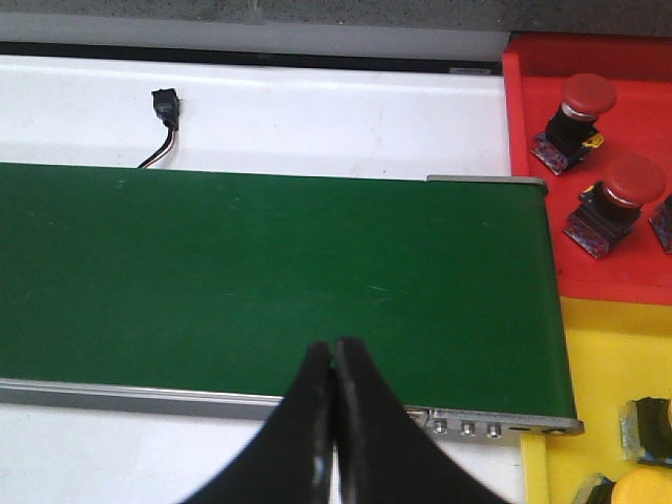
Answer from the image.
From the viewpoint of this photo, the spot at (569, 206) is 41 centimetres away.
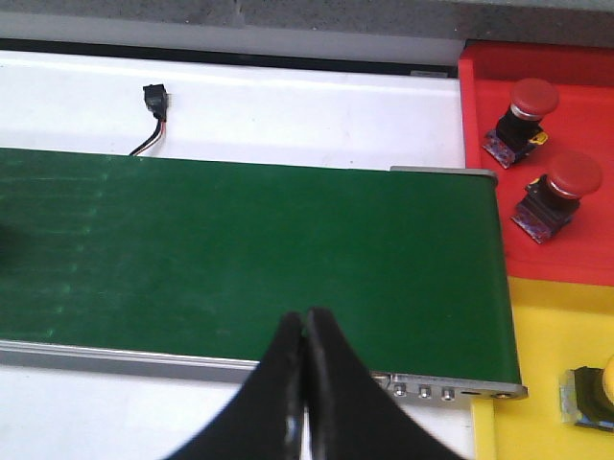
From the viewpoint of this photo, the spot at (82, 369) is 34 centimetres away.
